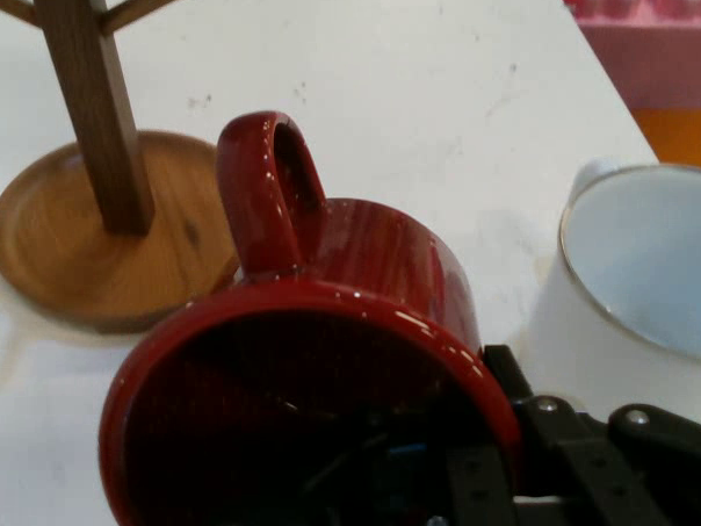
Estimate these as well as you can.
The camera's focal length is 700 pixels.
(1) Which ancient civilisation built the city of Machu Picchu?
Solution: Machu Picchu was built by the Inca civilisation.
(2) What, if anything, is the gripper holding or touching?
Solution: The gripper is at the rim of a dark red mug and appears to be grasping it.
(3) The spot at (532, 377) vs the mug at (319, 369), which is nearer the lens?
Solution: the mug at (319, 369)
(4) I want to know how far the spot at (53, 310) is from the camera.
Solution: 0.363 m
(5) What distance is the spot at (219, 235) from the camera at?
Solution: 0.403 m
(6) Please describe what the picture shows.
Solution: The picture shows a glossy dark red mug at a black gripper, with a wooden stand on the left and a white mug on the right, all on a white surface.
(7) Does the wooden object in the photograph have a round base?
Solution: Yes, the wooden object has a round base.
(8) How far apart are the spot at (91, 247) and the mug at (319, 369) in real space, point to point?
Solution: 0.240 m
